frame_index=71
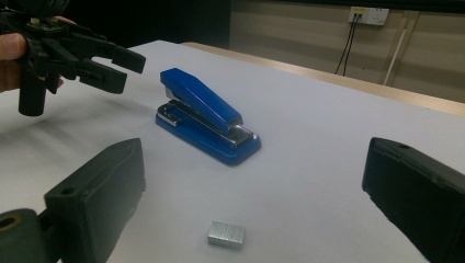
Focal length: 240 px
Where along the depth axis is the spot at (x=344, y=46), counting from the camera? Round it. 133 centimeters
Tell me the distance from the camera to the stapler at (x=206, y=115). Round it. 24 centimeters
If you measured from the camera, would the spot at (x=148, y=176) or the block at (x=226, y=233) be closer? the block at (x=226, y=233)
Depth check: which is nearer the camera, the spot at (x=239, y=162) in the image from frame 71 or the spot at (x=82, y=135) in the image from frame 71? the spot at (x=239, y=162) in the image from frame 71
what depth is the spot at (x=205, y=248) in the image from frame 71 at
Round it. 16 centimeters
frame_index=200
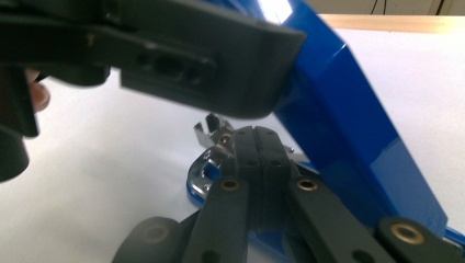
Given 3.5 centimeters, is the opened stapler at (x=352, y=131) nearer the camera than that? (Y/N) N
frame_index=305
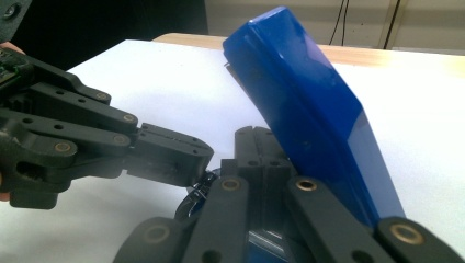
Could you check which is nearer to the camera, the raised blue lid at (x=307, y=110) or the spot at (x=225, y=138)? the raised blue lid at (x=307, y=110)
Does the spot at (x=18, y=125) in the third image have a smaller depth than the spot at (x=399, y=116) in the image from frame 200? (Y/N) Y
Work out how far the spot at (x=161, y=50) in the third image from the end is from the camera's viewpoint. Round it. 55 centimeters
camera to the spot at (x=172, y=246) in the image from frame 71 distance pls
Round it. 16 centimeters
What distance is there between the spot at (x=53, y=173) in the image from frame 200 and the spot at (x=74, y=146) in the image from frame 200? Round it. 3 centimeters
